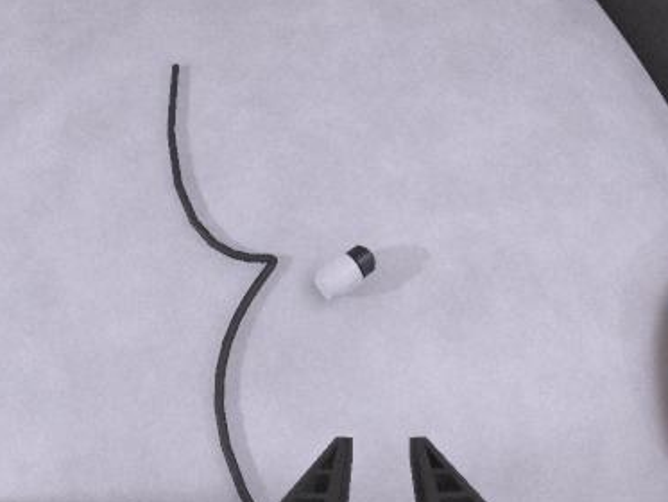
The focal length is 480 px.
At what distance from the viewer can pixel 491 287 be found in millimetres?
296

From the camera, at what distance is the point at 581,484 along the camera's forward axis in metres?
0.249

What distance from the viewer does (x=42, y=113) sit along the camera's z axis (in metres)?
0.299

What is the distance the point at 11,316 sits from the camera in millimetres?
240

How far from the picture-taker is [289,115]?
327 millimetres

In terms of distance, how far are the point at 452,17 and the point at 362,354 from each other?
334mm

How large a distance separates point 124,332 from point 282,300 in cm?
9.3

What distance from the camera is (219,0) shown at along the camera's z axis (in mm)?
372

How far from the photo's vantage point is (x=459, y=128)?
1.147 feet

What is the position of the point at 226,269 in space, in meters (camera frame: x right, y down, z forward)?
(-0.063, 0.010, 0.273)

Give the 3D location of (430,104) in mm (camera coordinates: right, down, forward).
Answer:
(73, -115, 355)

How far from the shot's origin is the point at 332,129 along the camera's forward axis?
0.328 m
